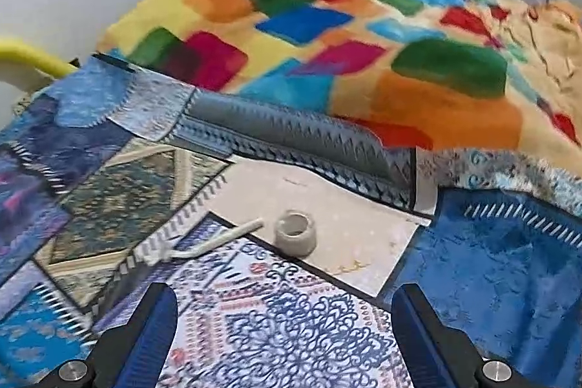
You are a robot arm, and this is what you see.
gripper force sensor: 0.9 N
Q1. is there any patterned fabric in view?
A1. Yes, there is.

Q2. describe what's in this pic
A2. A gripper's two jaws reach over a blue patchwork-patterned cloth holding a small whitish ring-shaped roll and a thin white stick-like item, with a brightly coloured fabric behind.

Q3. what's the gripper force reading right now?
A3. The gripper force sensor reads 0.9 N.

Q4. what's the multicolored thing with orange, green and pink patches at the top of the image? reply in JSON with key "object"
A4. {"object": "fabric"}

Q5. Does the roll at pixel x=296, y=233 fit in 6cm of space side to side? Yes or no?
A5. Yes.

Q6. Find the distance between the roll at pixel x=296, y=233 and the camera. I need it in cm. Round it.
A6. Approx. 38cm.

